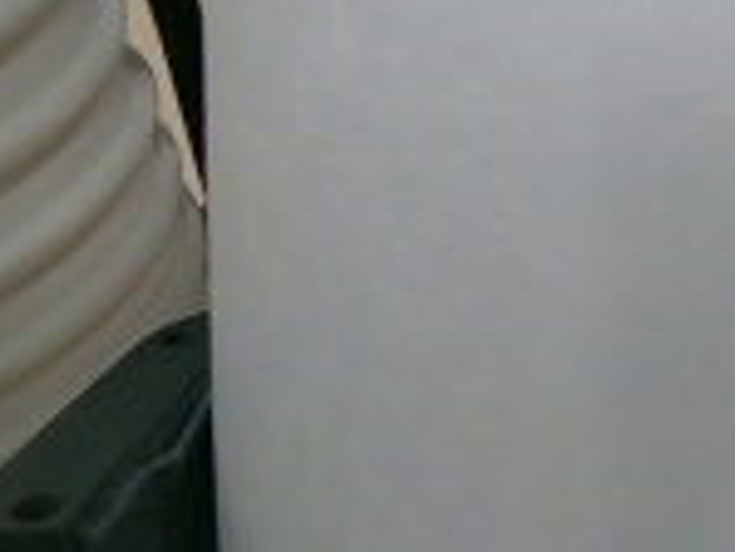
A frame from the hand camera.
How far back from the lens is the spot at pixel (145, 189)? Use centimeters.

roughly 16 cm

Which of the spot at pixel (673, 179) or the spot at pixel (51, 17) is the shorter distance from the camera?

the spot at pixel (673, 179)

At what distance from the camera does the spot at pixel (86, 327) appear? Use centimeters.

roughly 15 cm

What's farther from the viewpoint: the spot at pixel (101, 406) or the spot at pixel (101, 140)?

the spot at pixel (101, 140)

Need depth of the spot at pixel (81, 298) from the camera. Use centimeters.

roughly 14 cm

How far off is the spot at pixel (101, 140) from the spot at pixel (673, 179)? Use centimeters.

roughly 11 cm

